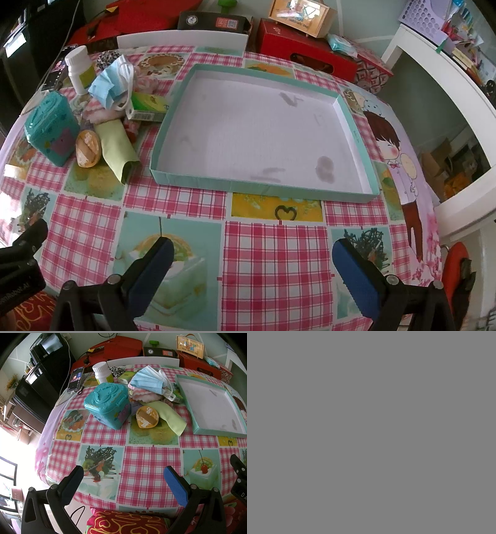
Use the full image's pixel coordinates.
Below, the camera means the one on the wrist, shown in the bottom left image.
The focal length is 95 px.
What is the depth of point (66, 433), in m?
0.26
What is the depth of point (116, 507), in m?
0.15
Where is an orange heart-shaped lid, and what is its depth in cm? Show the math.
Pixel: (147, 417)
Edge pixels: (145, 405), (149, 428)
Size in the image = √((149 − 145)² + (428 − 405)²) = 23 px
True size ≈ 5.1 cm
Depth = focal length × true size / size in the image = 95 × 5.1 / 23 = 21.1 cm
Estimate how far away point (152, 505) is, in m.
0.14
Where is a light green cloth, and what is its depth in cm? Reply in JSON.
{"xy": [171, 414], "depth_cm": 17.7}
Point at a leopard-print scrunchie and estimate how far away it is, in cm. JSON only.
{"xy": [117, 370], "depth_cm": 30.8}
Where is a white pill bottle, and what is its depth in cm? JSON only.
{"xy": [102, 373], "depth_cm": 24.7}
